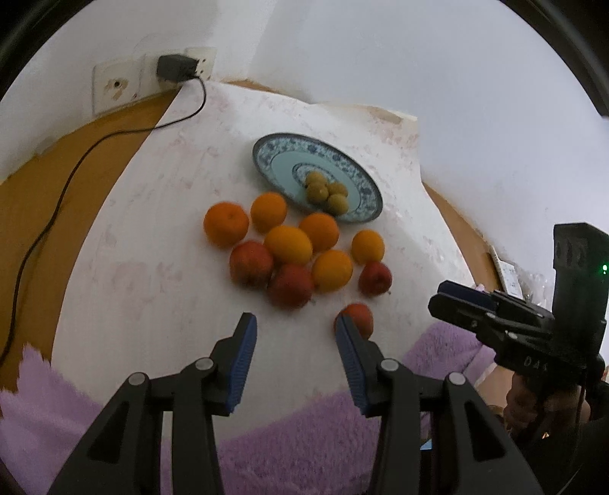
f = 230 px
- How far from the camera would you say the spot at [208, 384] is (meters)? Reply in plain English.
- In this image, the depth of the spot at [208, 384] is roughly 0.069 m.
- From the camera, how far is the blue patterned plate seen at [280, 154] (meters)? Reply in plain English.
- From the viewpoint of this photo, the blue patterned plate seen at [280, 154] is 0.284 m away.
- Tell me how far into the scene the spot at [318, 94] sits, measured from the camera. In meters, please. Reply in plain English.
- The z-distance from the camera to the spot at [318, 94] is 0.454 m.
